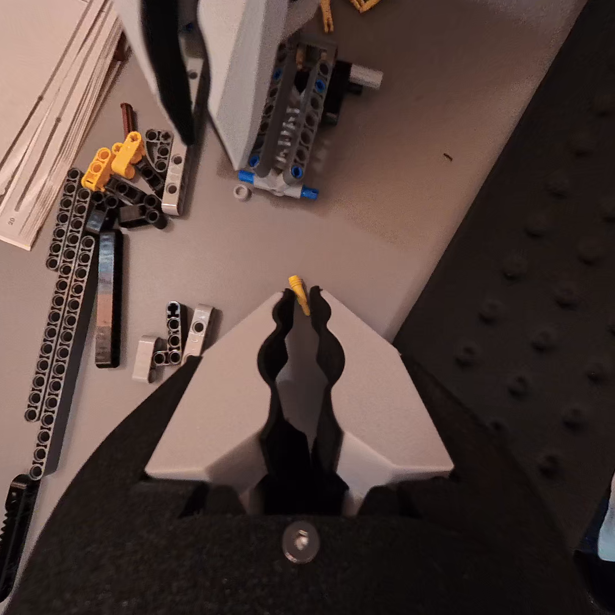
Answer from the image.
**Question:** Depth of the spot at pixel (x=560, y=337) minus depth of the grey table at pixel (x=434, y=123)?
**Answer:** -4.2 cm

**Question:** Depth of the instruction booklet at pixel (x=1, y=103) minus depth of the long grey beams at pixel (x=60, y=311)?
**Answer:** 2.8 cm

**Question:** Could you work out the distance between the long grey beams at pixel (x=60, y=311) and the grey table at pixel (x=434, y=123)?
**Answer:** 21.4 cm

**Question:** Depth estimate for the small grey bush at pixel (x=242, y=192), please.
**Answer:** 16.6 cm

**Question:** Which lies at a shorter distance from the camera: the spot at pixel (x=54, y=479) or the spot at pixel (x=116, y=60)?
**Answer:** the spot at pixel (x=54, y=479)

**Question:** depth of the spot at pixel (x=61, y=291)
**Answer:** 15.3 cm

